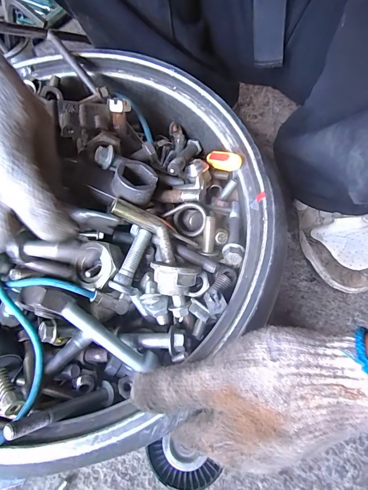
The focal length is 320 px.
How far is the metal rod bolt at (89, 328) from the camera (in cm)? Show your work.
Endpoints: (24, 288), (155, 367)
Real size ≈ 11.4 cm
Apparent size = √((155 - 24)² + (367 - 288)²) = 153 px
Depth = focal length · real size / apparent size = 320 · 11.4 / 153 = 23.8 cm
